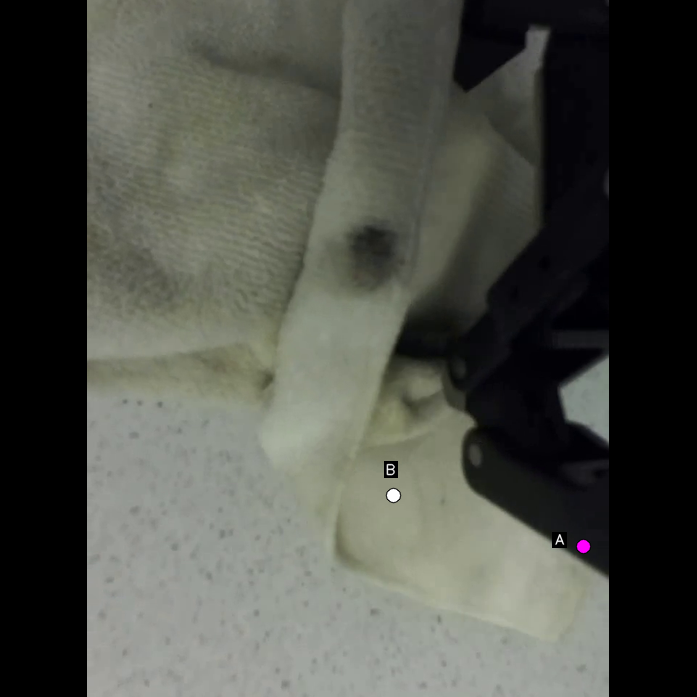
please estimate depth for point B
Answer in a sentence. From the lens, point B is about 0.175 meters away.
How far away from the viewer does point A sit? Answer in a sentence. The range from the camera to point A is 0.086 meters.
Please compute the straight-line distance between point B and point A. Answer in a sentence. distance from point B to point A is roughly 0.093 meters
